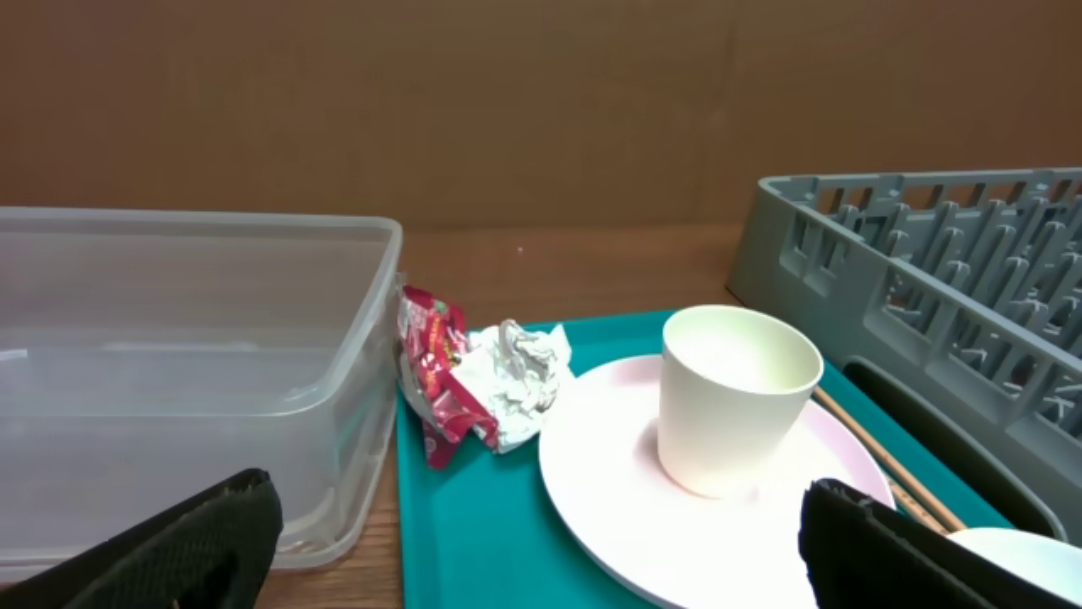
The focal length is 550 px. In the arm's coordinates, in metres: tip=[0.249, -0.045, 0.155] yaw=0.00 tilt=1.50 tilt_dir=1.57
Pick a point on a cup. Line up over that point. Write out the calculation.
Cup: at (736, 398)
Where the gripper would land: below the image
Offset right in the image ≈ 0.093 m
Offset up in the image ≈ 0.126 m
Image right, in the arm's axes = (cos(yaw), sin(yaw)) = (cos(0.00), sin(0.00)) = (1.000, 0.000)
Image up, in the arm's axes = (-sin(yaw), cos(yaw)) = (0.000, 1.000)
Move = offset right × image right + offset up × image up = 0.093 × (1.000, 0.000) + 0.126 × (0.000, 1.000) = (0.093, 0.126) m
Goal = tip + move = (0.249, -0.045) + (0.093, 0.126) = (0.342, 0.081) m
Length of the move = √(0.093² + 0.126²) = 0.157 m
Already lined up (within 0.02 m)? 0.157 ≥ 0.02, so no
